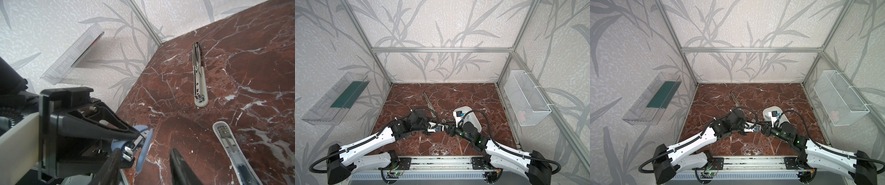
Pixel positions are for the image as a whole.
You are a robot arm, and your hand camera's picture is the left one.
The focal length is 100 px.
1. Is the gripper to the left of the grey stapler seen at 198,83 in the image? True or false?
True.
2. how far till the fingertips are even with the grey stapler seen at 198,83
Estimated 0.234 m.
